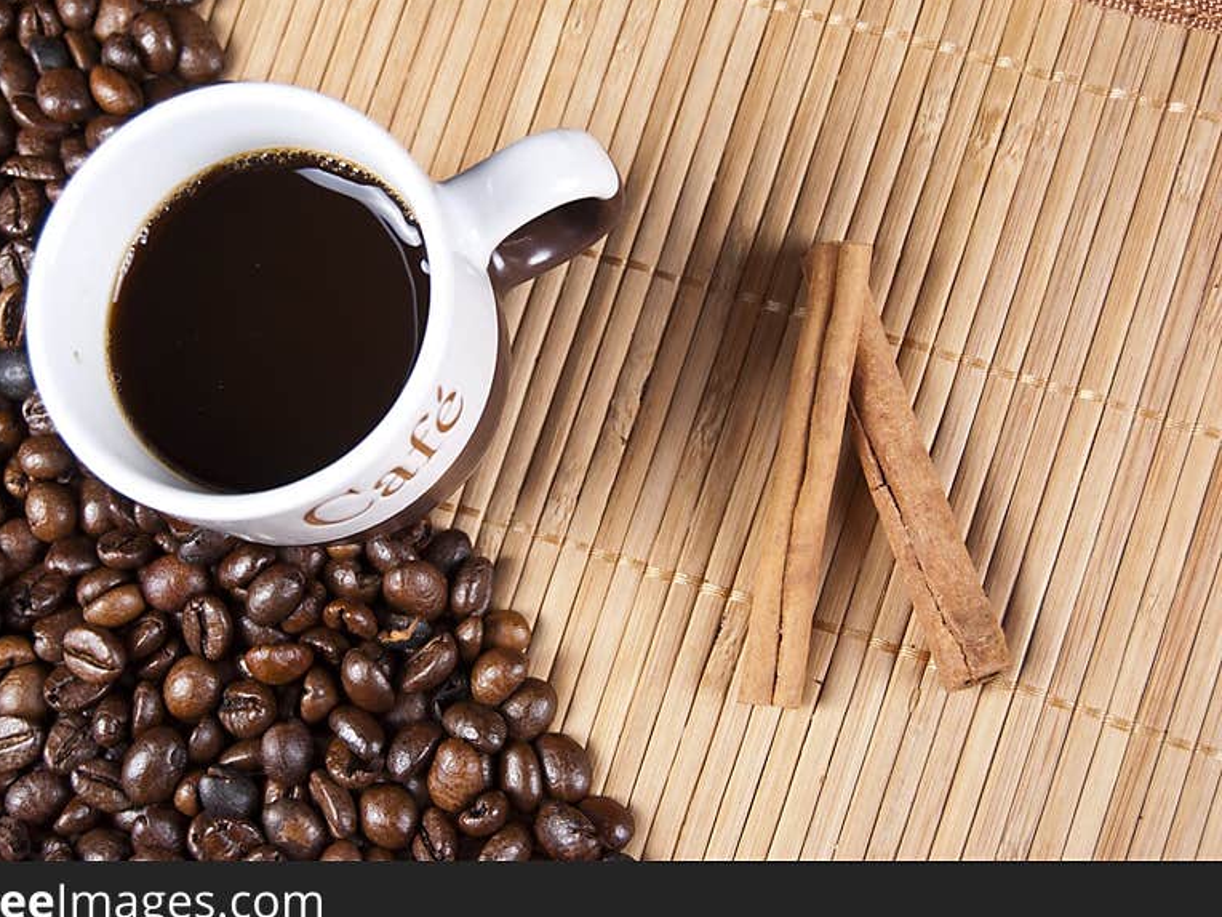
the white coffee cup z-depth: 0.304m
the cinnamon stick located at column 803, row 479 range from camera: 0.359m
the cup rim camera range: 0.307m
straight-line distance the cinnamon stick located at column 803, row 479 to the white coffee cup located at column 458, row 328: 0.082m
lens-to-cup handle distance: 0.312m
the spot at column 981, row 26 distance from lens: 0.376m
